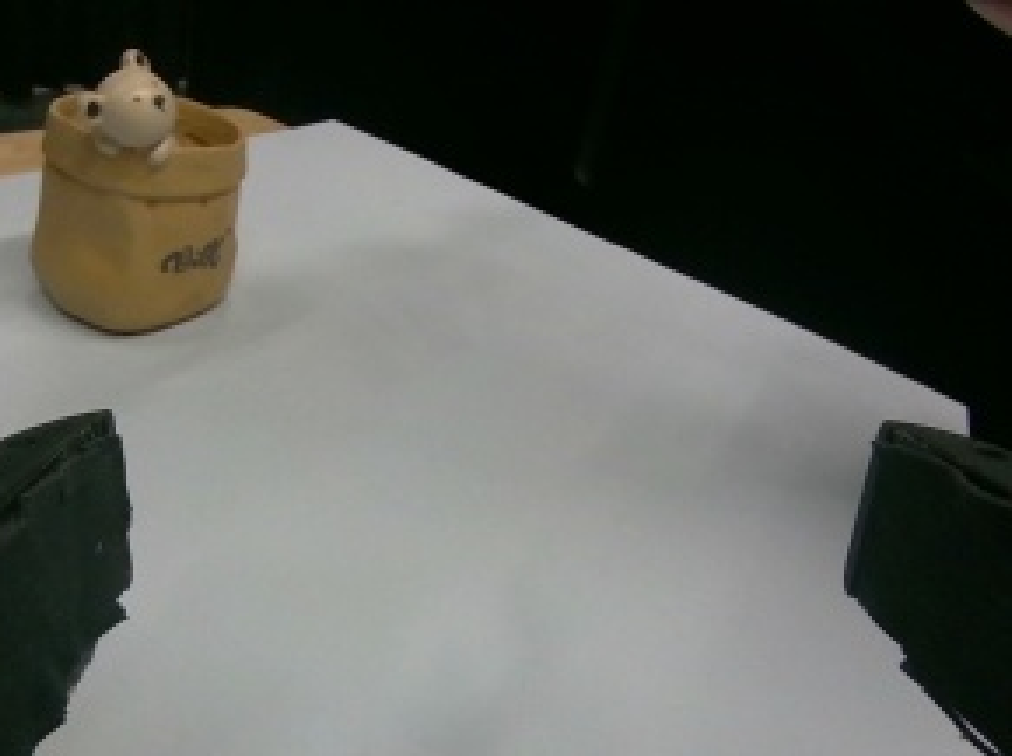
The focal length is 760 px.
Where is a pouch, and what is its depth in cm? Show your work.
Pixel: (138, 222)
Opposite edges: (122, 334), (154, 74)
Size in pixels = √((154 − 122)² + (334 − 74)²) = 262 px
True size ≈ 10.1 cm
Depth = focal length × true size ÷ size in pixels = 760 × 10.1 ÷ 262 = 29.3 cm
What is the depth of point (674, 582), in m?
0.277
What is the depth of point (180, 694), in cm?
19.5
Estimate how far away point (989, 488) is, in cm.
7.2
